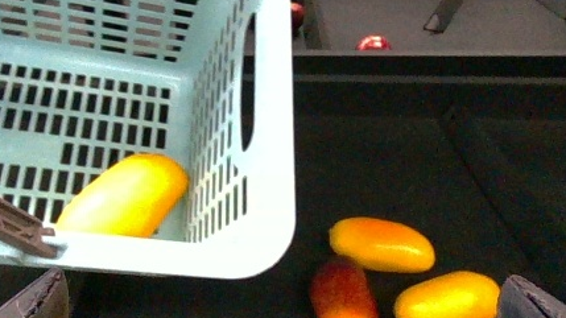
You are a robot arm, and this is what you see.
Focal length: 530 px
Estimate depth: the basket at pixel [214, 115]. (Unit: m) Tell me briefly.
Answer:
0.431 m or so.
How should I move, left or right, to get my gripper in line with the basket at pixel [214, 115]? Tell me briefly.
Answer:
I'd say left.
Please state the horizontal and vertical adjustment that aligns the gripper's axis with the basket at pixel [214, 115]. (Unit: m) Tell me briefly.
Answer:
Shift 0.030 m left and 0.105 m down.
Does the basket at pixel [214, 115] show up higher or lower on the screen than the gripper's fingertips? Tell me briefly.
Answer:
The basket at pixel [214, 115] is higher in the image.
